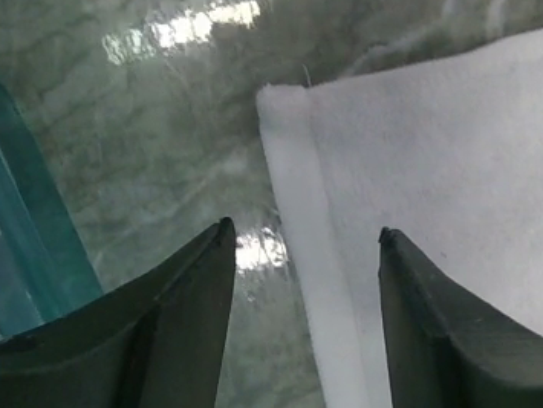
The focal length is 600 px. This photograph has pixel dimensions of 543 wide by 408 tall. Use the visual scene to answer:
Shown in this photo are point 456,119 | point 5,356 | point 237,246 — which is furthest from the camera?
point 237,246

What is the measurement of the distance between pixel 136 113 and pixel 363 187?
80 millimetres

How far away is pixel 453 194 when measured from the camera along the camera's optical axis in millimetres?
207

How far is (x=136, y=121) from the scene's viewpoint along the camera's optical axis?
0.20 metres

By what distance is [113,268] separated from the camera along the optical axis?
0.728 ft

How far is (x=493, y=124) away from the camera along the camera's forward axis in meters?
0.20

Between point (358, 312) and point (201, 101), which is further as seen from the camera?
point (358, 312)

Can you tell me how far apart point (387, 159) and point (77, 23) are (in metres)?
0.11

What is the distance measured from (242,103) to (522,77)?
0.09 m

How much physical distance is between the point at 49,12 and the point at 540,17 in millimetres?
158

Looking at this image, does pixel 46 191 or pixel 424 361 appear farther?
pixel 46 191

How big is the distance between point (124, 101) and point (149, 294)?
0.12 metres

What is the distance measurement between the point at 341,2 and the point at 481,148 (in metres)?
0.07

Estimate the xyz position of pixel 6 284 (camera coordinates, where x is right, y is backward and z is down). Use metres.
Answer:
(-0.053, -0.127, 0.016)

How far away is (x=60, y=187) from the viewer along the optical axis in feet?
0.69

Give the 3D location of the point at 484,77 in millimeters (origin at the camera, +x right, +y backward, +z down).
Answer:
(71, -191, -42)

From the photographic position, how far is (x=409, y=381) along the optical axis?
0.10m

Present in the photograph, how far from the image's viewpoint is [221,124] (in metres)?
0.20

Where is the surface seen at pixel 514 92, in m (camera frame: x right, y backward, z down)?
(0.081, -0.192, -0.037)

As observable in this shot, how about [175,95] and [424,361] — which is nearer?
[424,361]

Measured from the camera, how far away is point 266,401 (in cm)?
23.9

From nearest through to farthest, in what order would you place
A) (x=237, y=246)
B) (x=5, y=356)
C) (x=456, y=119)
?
(x=5, y=356) → (x=456, y=119) → (x=237, y=246)

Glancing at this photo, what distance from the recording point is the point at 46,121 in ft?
0.67
